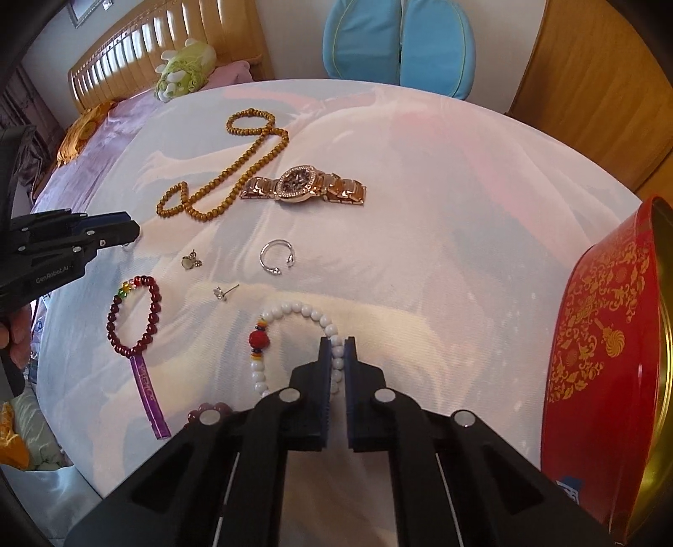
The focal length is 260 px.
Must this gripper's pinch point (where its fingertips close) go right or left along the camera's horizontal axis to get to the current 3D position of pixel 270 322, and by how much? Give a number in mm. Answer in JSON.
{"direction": "left", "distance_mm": 40}

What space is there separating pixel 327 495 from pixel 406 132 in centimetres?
26.3

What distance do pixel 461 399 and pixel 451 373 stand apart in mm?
17

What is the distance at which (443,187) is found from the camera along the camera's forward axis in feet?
0.541

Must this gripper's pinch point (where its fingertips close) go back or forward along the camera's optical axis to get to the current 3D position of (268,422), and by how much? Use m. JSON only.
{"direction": "back", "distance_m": 0.068}

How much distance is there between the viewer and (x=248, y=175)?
17.7 centimetres

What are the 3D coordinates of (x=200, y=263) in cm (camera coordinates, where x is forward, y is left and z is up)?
(15.6, 9.4, 1.1)

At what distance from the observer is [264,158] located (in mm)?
180

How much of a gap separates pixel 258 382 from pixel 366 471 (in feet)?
0.250

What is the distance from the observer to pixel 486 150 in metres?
0.177

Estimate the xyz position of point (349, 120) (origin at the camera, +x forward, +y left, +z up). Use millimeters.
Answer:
(196, -8, 140)

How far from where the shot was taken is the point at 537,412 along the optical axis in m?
0.108

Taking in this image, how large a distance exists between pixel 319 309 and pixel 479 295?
9.5 centimetres

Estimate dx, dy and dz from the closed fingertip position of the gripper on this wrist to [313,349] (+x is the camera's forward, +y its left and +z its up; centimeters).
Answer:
(0.4, 1.5, -0.1)

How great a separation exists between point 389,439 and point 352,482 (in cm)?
7.6

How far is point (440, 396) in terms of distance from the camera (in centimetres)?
12.0

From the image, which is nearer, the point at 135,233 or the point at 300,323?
the point at 300,323

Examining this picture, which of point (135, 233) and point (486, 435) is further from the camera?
point (135, 233)

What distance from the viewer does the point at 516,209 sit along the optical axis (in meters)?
0.157

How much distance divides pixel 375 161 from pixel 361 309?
0.365 ft

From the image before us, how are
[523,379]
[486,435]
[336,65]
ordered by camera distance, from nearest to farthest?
1. [486,435]
2. [523,379]
3. [336,65]

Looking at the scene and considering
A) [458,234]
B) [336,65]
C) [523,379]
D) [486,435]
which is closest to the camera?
[486,435]

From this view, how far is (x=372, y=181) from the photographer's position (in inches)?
6.67

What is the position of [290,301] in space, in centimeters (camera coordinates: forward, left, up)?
(14.4, 2.8, -1.2)

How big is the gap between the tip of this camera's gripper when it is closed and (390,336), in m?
0.027

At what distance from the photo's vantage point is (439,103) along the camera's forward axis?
0.202 metres
